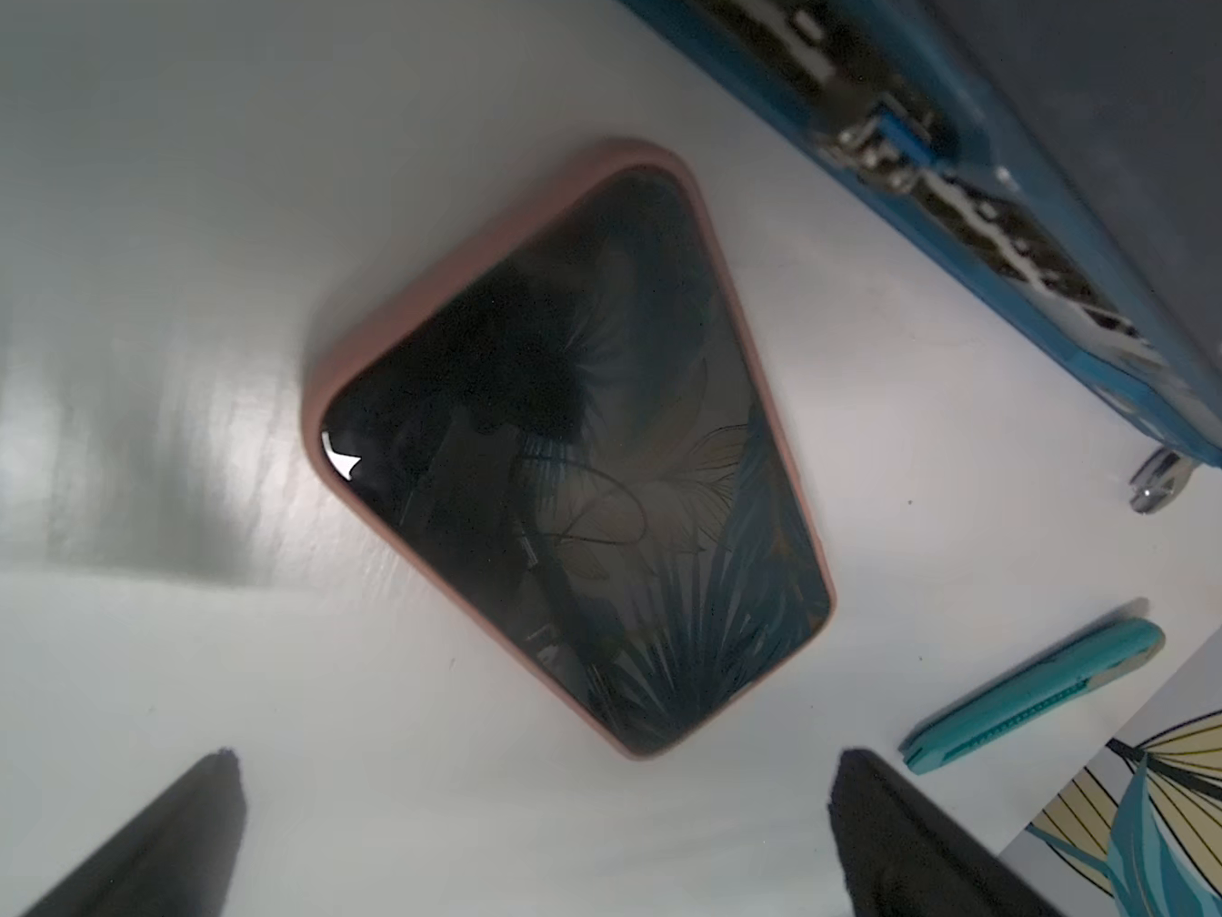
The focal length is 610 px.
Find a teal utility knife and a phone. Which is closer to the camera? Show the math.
Teal utility knife: at (1121, 646), depth ≈ 28.4 cm
Phone: at (539, 422), depth ≈ 10.7 cm
Depths: 10.7 < 28.4
Answer: phone
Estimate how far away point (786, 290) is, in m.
0.127
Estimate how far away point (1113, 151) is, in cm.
7.9
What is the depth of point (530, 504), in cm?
11.5
